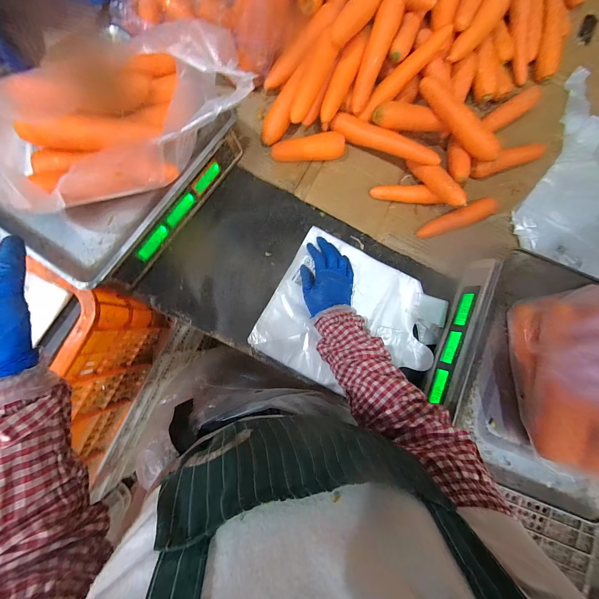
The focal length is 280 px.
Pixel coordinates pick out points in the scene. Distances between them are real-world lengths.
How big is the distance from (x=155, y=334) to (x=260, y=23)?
60.1 centimetres

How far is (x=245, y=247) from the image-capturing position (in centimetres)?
49.9

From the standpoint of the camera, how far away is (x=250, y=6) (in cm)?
40.2

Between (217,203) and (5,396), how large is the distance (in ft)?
1.276

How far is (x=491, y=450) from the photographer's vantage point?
0.383 m

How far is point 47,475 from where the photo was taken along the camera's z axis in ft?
0.774

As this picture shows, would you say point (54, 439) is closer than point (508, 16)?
Yes

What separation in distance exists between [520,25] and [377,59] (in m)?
0.300

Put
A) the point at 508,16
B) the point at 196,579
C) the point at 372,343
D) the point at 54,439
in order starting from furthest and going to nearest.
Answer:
the point at 508,16 > the point at 372,343 > the point at 54,439 > the point at 196,579

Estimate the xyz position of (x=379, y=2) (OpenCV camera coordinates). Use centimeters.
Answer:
(12.1, -44.7, 42.1)

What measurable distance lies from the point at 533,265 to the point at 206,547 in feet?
1.643

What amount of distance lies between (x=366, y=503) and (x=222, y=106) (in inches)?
15.09

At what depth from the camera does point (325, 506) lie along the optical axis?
0.194 meters

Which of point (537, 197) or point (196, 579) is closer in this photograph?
point (196, 579)

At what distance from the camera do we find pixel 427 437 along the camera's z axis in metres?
0.311

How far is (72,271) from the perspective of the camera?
0.377m

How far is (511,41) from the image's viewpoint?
0.501 m

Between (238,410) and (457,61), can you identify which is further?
(457,61)

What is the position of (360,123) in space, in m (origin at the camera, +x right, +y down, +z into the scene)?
(0.103, -0.298, 0.474)

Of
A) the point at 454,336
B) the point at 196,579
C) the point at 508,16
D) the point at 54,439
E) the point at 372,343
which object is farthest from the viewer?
the point at 508,16

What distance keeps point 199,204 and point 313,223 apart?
19.9 centimetres

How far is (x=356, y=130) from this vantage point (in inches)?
18.85

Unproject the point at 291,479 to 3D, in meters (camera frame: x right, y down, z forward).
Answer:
(-0.006, 0.131, 0.204)
